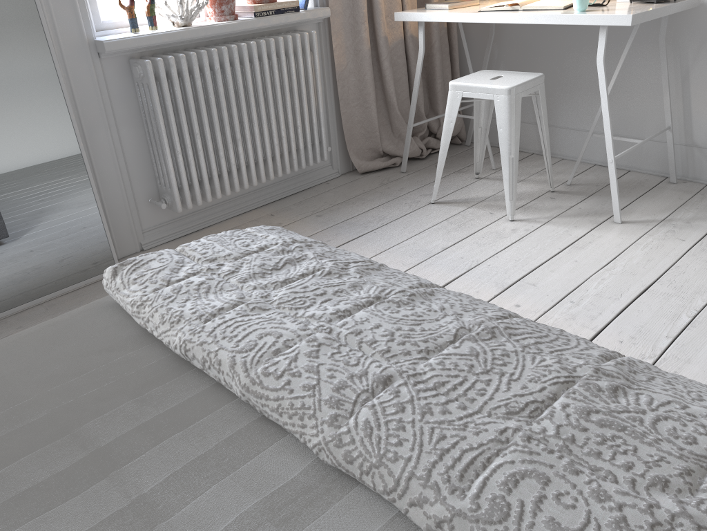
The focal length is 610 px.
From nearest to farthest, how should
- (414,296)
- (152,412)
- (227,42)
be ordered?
(152,412) → (414,296) → (227,42)

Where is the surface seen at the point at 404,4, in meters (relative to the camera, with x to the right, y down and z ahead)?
(0.25, -1.27, 3.01)

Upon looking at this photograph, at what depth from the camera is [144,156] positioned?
2453 mm

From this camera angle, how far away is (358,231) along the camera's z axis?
2.55 m

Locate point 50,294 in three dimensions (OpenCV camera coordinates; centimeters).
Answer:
(-109, 11, 221)

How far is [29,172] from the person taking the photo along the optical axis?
6.80 feet

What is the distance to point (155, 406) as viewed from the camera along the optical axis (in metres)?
0.75

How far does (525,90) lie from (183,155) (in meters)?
1.39

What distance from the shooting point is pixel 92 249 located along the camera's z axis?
2.28m

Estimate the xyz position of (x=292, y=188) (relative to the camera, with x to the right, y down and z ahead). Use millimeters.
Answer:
(-300, -368, 3008)

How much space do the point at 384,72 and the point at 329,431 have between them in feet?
8.65

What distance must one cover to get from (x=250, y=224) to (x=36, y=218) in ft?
2.83

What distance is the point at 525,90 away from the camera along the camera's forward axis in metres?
2.44

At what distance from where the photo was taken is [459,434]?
23.0 inches

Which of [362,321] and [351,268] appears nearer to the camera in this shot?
[362,321]

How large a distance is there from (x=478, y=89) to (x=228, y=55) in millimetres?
1019

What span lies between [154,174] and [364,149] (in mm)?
1143

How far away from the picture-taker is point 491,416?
61 centimetres

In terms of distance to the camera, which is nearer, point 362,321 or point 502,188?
point 362,321

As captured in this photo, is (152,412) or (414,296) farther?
(414,296)

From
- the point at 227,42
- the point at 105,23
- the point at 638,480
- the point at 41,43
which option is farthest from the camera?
the point at 227,42

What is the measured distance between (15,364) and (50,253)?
1.44m

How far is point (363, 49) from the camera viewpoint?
2931 mm
